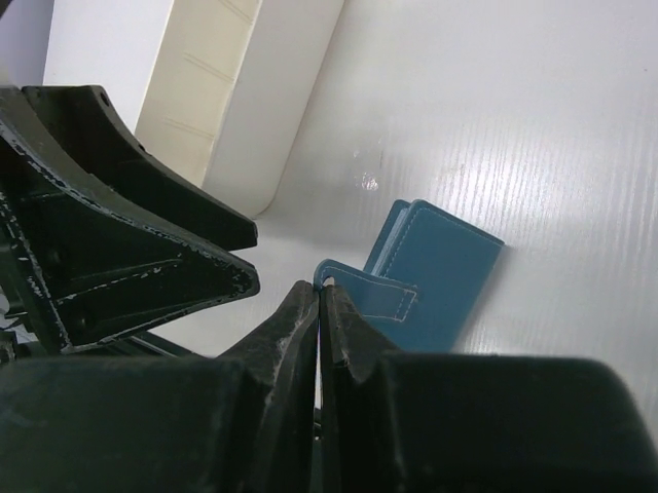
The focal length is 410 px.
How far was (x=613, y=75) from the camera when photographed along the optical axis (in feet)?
0.743

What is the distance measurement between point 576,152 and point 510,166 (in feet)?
0.117

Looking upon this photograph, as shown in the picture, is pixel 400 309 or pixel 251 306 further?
pixel 251 306

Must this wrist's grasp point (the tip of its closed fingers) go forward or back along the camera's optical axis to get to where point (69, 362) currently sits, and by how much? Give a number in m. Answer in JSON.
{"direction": "back", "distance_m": 0.116}

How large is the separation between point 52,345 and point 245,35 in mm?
312

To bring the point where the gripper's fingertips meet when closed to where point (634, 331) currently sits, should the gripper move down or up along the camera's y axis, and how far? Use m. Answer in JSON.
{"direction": "down", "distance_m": 0.027}

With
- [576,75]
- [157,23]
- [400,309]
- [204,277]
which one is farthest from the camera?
[157,23]

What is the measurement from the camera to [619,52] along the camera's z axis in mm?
226

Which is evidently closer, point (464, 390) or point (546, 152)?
point (464, 390)

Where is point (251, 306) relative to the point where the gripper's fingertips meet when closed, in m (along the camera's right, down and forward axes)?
(-0.062, 0.033, 0.194)

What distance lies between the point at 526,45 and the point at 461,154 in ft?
0.248

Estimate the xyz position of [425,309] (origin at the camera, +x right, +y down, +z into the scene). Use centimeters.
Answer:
(5.3, 3.5, 22.0)

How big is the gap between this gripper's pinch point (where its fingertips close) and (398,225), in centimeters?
7.6

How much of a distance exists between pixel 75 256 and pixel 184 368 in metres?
0.144

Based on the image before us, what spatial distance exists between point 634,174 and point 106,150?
0.922ft

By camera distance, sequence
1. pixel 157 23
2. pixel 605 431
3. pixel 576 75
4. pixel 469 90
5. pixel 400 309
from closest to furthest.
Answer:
pixel 605 431, pixel 400 309, pixel 576 75, pixel 469 90, pixel 157 23

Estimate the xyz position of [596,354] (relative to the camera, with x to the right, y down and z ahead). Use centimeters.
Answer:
(15.0, 6.1, 22.4)

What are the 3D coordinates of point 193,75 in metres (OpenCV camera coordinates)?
(-0.113, -0.144, 0.338)

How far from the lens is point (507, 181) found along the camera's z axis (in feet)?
0.823

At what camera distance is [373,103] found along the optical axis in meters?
0.298

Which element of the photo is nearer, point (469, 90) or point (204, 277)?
point (204, 277)

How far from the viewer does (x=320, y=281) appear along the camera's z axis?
0.143 m

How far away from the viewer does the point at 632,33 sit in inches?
8.79

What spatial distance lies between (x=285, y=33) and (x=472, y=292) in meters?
0.212

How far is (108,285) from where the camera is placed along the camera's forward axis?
158 millimetres

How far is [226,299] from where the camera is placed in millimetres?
178

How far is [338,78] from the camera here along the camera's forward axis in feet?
1.029
